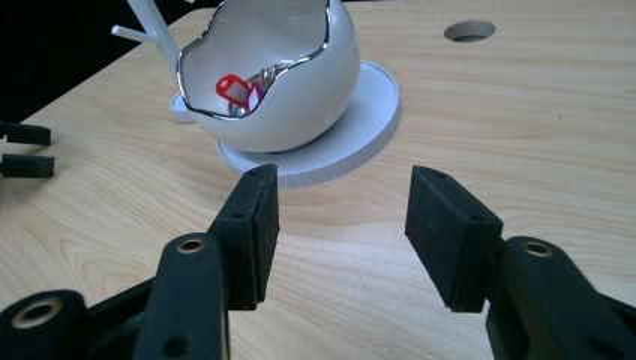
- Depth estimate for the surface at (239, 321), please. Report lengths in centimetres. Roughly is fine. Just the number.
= 19
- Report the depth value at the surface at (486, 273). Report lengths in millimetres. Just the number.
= 73
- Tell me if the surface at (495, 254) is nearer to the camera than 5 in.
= Yes.
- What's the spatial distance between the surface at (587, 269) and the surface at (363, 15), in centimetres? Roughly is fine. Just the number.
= 38
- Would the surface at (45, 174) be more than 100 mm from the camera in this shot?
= Yes.
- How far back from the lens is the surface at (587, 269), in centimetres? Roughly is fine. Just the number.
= 16
